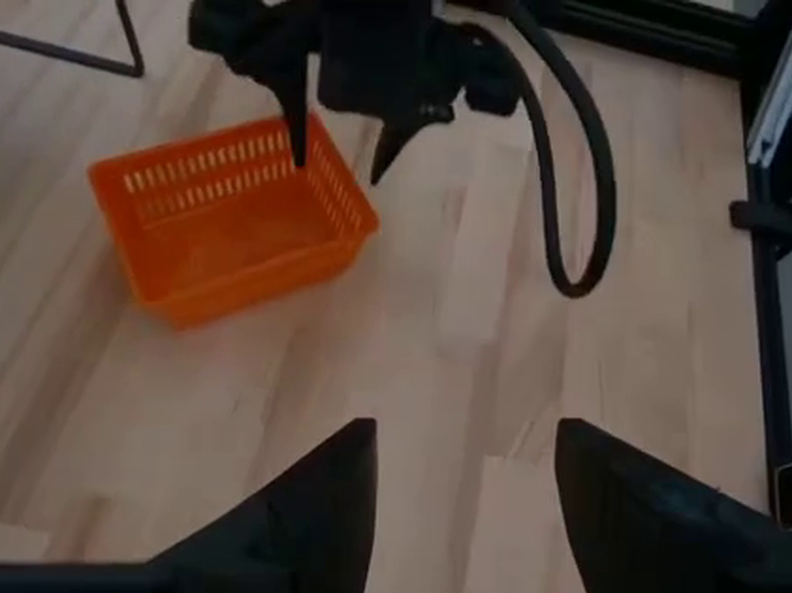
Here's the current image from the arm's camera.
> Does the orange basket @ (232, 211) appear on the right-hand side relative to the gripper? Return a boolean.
False
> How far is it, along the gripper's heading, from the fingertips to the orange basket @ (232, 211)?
0.353 m or so.
